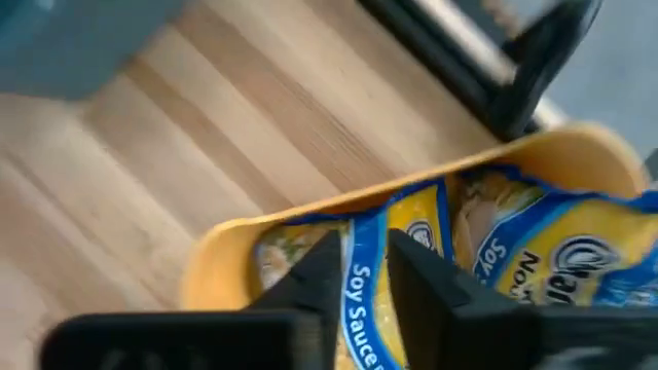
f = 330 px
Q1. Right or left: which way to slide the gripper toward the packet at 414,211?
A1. right

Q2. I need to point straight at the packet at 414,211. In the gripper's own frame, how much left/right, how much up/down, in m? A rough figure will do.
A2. right by 0.03 meters, then down by 0.02 meters

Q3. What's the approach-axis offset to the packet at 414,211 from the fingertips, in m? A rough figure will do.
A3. approximately 0.07 meters

